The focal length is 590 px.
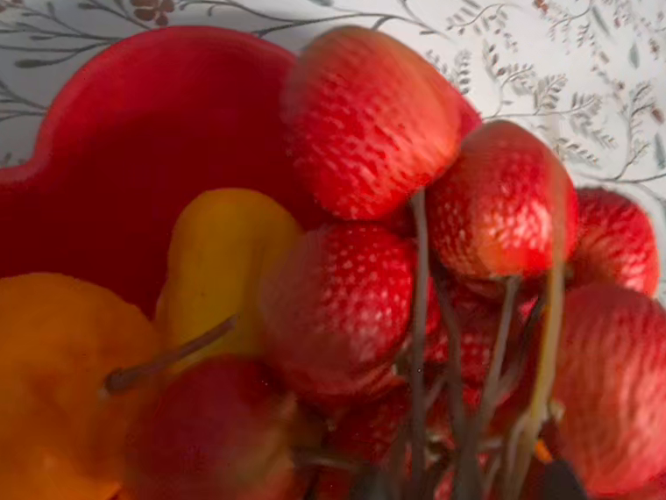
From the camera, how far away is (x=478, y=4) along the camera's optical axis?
0.34 metres

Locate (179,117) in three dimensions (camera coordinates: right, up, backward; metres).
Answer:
(-0.045, 0.039, -0.188)

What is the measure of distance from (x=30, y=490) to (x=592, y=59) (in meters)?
0.38

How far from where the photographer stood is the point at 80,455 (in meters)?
0.14

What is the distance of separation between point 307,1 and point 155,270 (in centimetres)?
14.2

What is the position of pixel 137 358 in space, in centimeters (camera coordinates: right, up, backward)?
(-4.3, -2.2, -15.4)

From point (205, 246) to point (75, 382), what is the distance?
3.9 cm

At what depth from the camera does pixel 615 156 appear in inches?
14.13

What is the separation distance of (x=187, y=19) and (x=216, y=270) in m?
0.12

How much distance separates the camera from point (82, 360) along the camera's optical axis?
0.484ft

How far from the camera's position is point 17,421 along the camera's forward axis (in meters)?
0.14

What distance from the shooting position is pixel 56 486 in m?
0.14

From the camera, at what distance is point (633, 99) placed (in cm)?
39.2

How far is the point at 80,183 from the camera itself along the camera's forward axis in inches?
6.82

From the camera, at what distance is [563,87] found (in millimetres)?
354

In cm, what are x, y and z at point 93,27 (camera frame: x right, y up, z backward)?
(-8.2, 7.5, -22.3)

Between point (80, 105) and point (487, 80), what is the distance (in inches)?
8.81

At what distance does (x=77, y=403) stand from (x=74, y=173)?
0.186 feet
